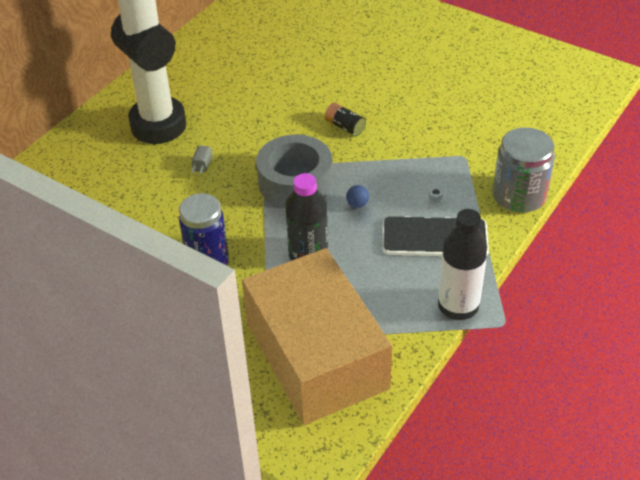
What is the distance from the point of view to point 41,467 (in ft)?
3.88

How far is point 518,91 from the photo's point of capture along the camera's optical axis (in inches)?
66.33

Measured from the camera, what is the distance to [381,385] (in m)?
1.25

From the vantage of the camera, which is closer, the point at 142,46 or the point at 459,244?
the point at 459,244

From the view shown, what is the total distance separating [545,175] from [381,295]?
298mm

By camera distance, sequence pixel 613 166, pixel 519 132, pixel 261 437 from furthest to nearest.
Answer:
pixel 613 166, pixel 519 132, pixel 261 437

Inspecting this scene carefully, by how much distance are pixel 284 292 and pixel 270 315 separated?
4.1 centimetres

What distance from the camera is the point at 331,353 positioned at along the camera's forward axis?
1.20 metres

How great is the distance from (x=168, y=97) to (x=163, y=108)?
0.02m

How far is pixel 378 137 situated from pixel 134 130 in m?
0.39

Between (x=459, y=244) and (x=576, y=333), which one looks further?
(x=576, y=333)

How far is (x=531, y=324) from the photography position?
2274mm

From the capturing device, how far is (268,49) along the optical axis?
178.4cm

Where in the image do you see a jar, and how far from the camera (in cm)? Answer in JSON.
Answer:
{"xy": [523, 170], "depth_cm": 142.1}

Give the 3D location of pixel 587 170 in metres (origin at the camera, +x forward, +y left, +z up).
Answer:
(2.624, -0.702, 0.182)

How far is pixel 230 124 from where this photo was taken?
164.2cm

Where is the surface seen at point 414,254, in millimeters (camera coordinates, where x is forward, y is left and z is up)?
(1426, -135, -21)

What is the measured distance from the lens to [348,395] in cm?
123.6
